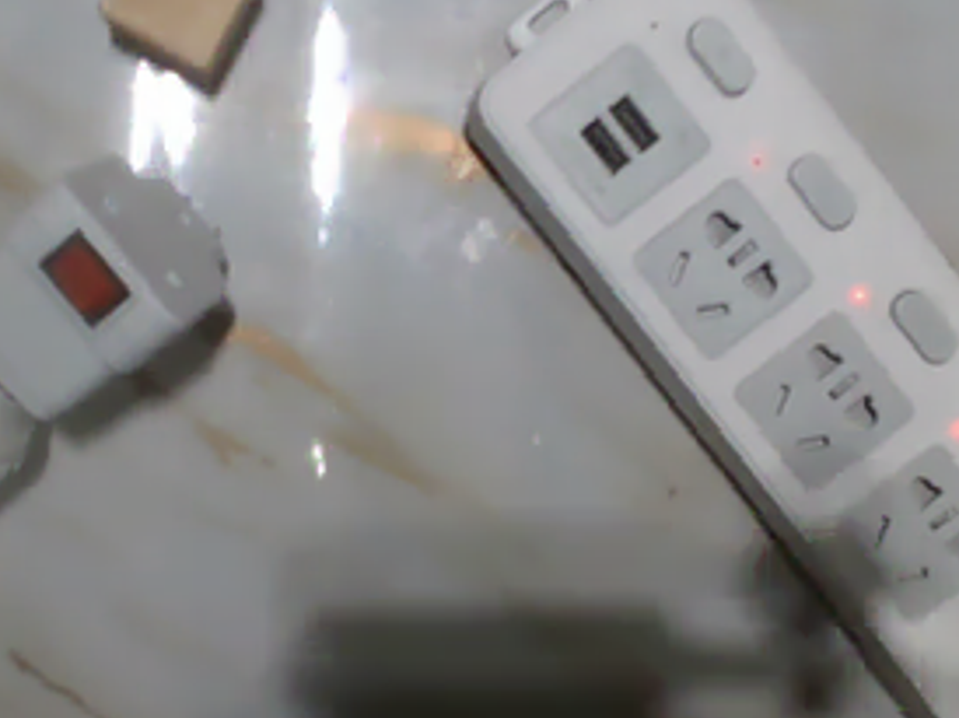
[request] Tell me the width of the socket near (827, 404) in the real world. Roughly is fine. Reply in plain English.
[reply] My estimate is 33 mm.
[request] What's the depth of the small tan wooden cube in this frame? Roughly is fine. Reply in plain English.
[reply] Roughly 386 mm from the viewpoint.
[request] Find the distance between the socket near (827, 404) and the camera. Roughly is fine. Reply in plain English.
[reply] Its depth is about 394 mm.
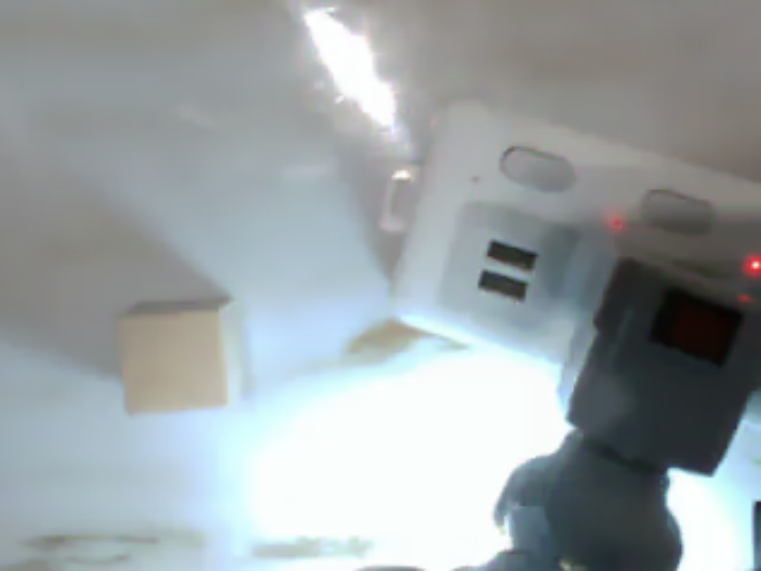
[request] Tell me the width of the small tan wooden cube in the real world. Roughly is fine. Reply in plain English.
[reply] My estimate is 38 mm.
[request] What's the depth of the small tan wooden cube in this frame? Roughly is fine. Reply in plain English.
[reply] Roughly 349 mm from the viewpoint.
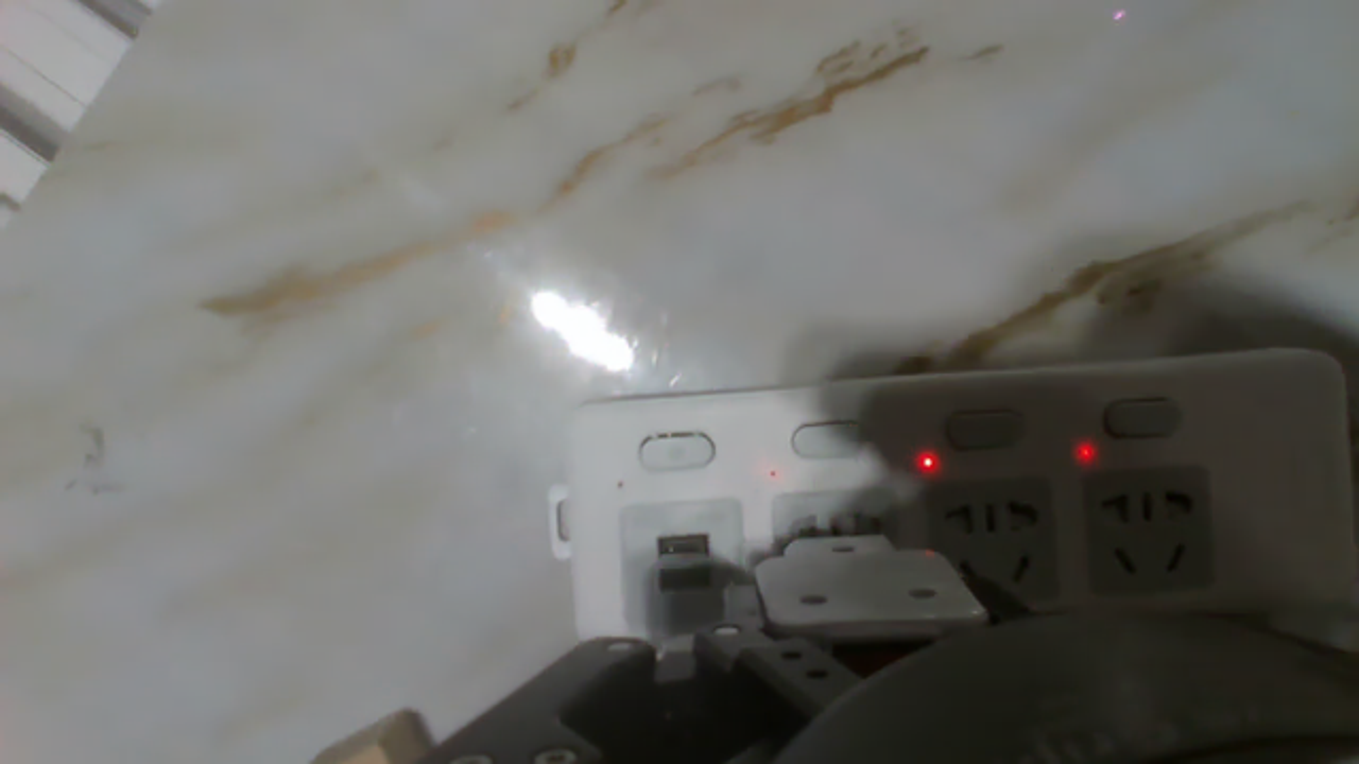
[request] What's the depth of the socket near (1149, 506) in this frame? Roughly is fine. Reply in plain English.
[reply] Roughly 261 mm from the viewpoint.
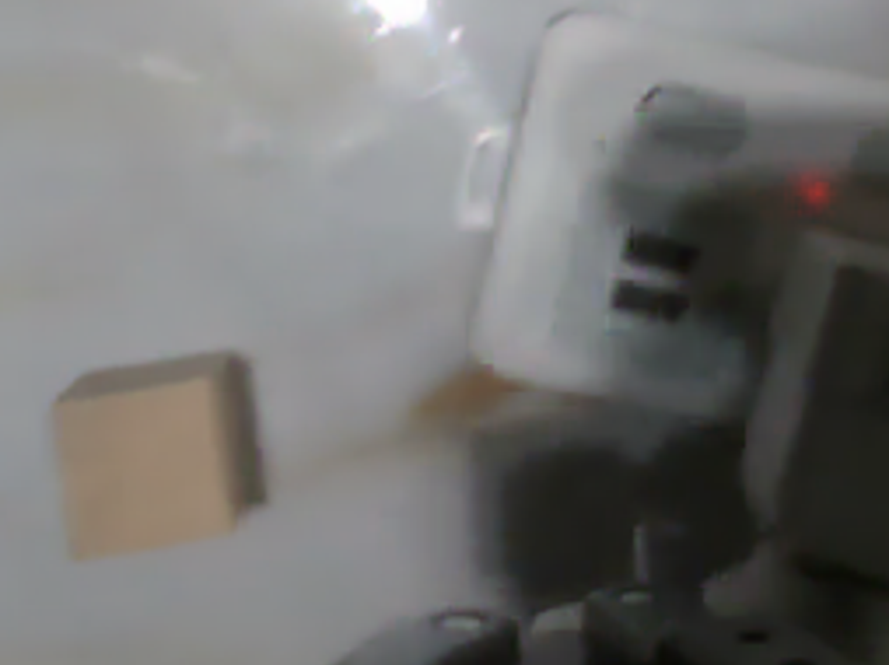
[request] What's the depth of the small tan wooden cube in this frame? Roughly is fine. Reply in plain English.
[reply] Roughly 294 mm from the viewpoint.
